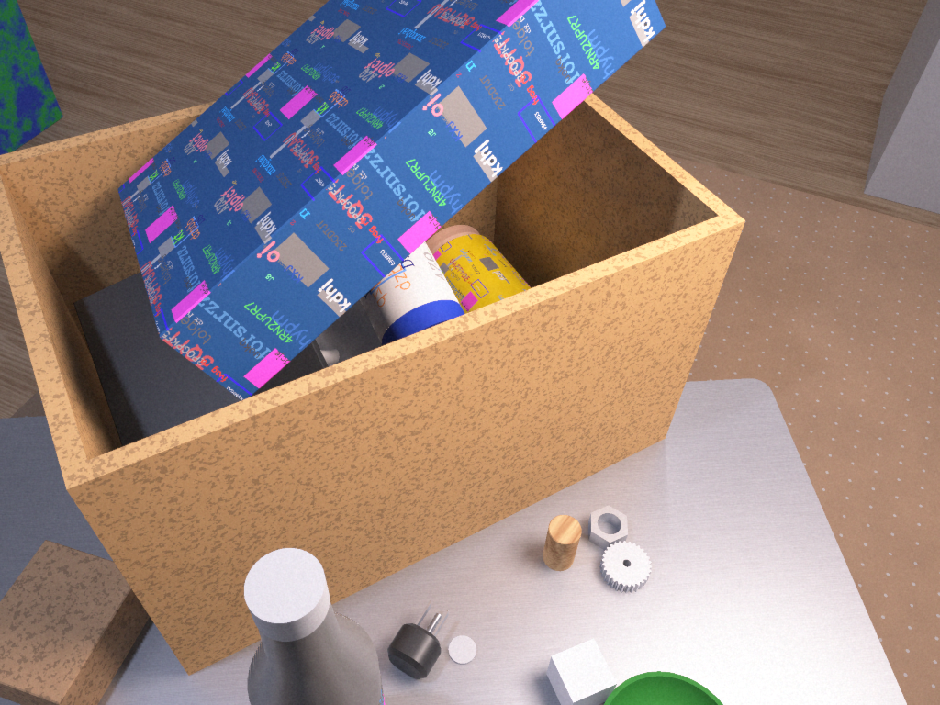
depth of the block at (x=581, y=676) ... 48.1 centimetres
Distance (the coin at (x=462, y=650), the nut at (x=608, y=518)) ... 14.1 centimetres
camera range to the cylinder at (x=562, y=542) ... 52.7 centimetres
the spot at (x=125, y=239) observed depth ... 55.8 centimetres
the spot at (x=118, y=240) distance from lens ... 55.6 centimetres
range to the spot at (x=344, y=353) ... 54.2 centimetres
lens-to-coin at (x=462, y=650) distance ... 51.6 centimetres
